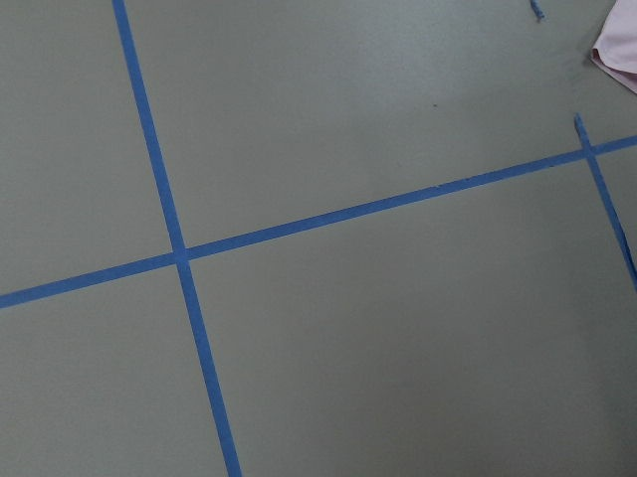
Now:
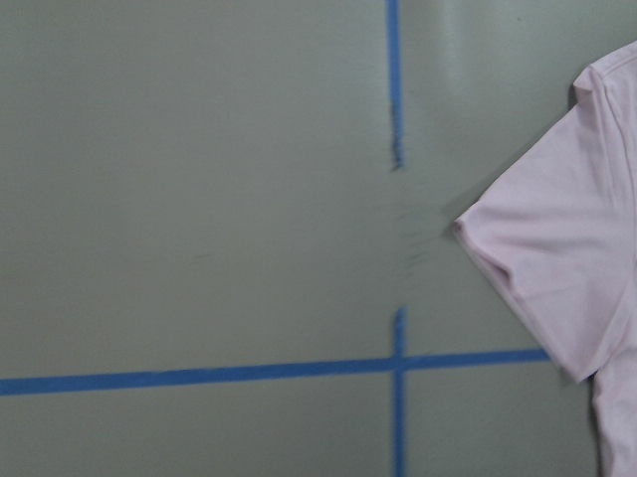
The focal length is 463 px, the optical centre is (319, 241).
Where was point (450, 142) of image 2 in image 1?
out of view
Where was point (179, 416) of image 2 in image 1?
[453, 216]
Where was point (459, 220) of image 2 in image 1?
[594, 48]
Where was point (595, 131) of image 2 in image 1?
out of view
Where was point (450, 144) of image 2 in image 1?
out of view
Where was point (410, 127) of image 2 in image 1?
out of view
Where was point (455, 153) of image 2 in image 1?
[574, 2]
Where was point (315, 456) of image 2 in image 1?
[550, 228]
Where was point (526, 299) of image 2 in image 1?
out of view
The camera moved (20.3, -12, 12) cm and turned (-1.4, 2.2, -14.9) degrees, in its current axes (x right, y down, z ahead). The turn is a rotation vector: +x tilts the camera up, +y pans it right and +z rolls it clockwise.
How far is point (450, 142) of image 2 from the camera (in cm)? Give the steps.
In image 1: out of view, so can't triangulate
Estimated depth ≈ 38.2 cm
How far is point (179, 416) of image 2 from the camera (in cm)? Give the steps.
In image 1: (453, 216)
Lens distortion: small
With the camera's turn undone = (453, 216) rotated by (1.4, -2.2, 14.9) degrees = (438, 238)
Parallax in x = 438 - 179 = 259 px
Pixels from centre = 438 - 319 = 119 px
Depth = (focal length · move right - pixels from centre · move ahead) / parallax = (463 · 20.3 - 119 · 12) / 259 = (9398.9 - 1428) / 259 = 7970.9 / 259 = 30.8 cm
